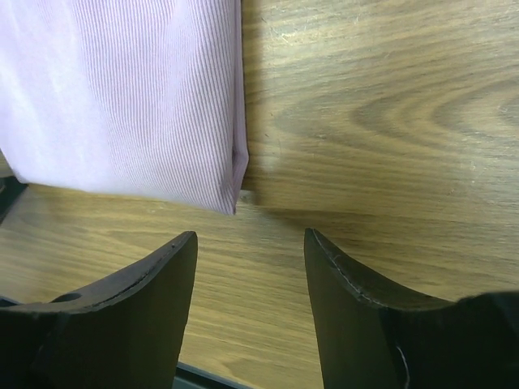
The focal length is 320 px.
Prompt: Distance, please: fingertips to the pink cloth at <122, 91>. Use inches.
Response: 3.7 in

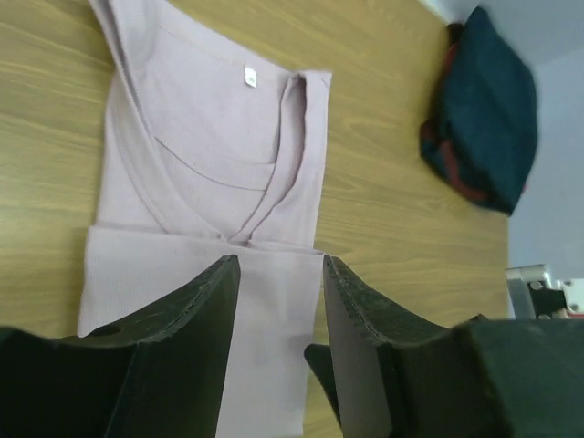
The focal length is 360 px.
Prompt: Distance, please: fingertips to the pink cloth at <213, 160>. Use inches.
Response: 7.2 in

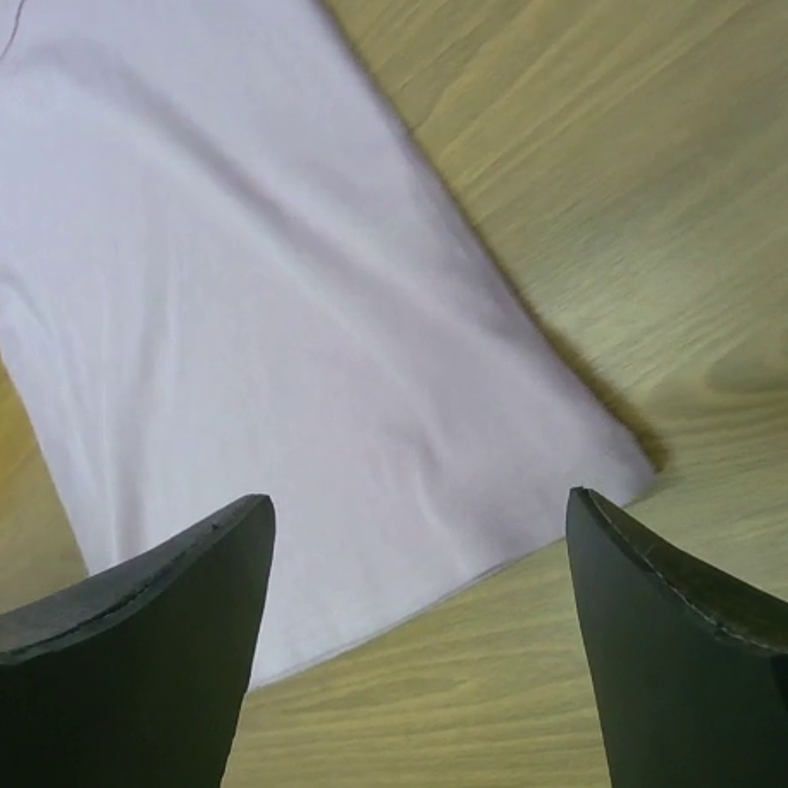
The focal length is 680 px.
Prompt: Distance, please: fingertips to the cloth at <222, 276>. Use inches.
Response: 8.7 in

